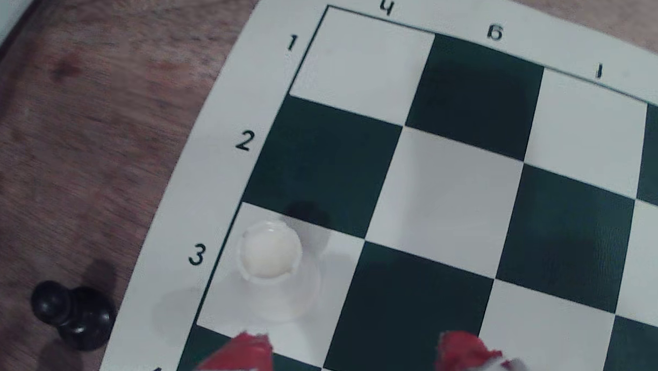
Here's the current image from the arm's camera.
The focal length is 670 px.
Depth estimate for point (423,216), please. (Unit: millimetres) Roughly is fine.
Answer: Point (423,216) sits about 185 mm away.
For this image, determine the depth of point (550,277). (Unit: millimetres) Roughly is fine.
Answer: It's 176 mm away.
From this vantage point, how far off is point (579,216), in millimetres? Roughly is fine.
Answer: Looks like 183 mm.
